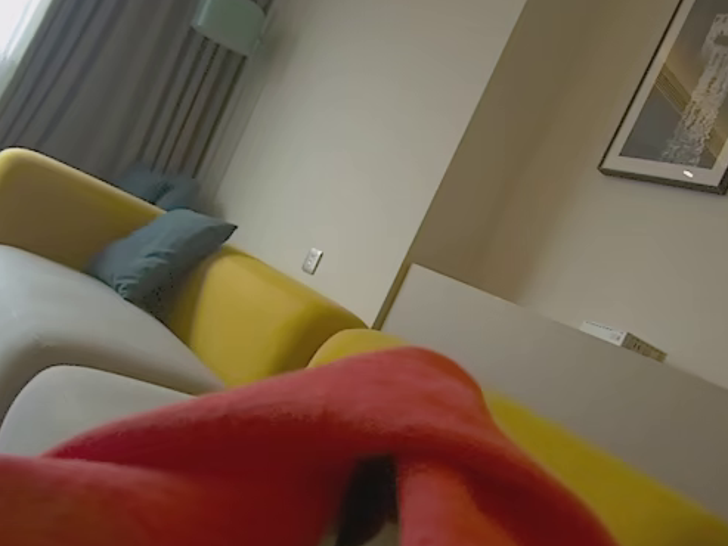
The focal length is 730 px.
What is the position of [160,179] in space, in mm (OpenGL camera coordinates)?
(-851, 389, -3162)

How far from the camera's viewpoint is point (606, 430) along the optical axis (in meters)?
1.35

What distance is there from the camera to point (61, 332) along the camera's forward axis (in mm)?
1610

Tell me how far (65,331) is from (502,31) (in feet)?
4.64

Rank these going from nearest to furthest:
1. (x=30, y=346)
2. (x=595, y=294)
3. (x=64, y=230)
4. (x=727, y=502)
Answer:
(x=727, y=502), (x=30, y=346), (x=595, y=294), (x=64, y=230)

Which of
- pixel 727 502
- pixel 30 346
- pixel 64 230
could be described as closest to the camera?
pixel 727 502

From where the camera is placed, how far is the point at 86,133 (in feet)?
10.65

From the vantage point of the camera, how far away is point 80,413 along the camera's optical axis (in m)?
1.24

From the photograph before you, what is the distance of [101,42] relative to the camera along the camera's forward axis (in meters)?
3.21

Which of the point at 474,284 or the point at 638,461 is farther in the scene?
the point at 474,284

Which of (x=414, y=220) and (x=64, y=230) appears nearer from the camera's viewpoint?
(x=414, y=220)

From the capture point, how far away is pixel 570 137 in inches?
82.79

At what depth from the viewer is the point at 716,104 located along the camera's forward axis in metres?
1.75

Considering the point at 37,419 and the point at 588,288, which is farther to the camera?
the point at 588,288

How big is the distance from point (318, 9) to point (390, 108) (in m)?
0.96

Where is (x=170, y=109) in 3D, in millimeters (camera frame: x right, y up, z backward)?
(-860, 726, -3390)

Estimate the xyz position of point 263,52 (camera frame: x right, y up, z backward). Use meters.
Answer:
(-0.448, 0.994, -3.419)

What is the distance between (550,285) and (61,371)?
1.22 meters

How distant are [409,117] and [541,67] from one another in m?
0.43

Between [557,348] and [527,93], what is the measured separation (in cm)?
94.0

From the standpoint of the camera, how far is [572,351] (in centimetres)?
148.6

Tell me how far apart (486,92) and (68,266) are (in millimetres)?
1492

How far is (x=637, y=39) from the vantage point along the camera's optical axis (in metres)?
2.05
